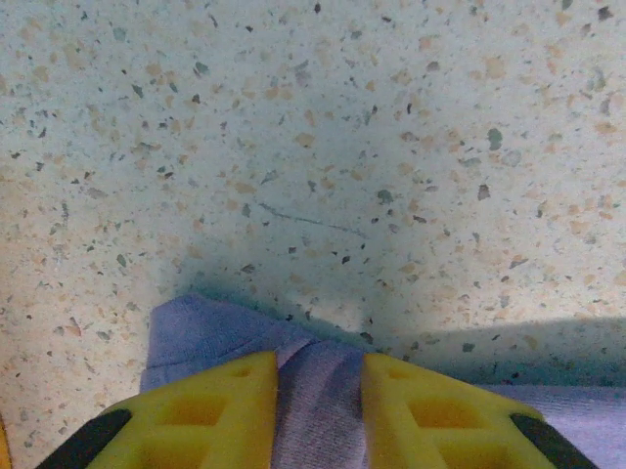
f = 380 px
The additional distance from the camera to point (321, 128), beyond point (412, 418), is 0.025 metres.
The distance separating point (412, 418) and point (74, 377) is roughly 0.107 metres.
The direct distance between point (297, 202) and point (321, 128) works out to 0.018 metres.
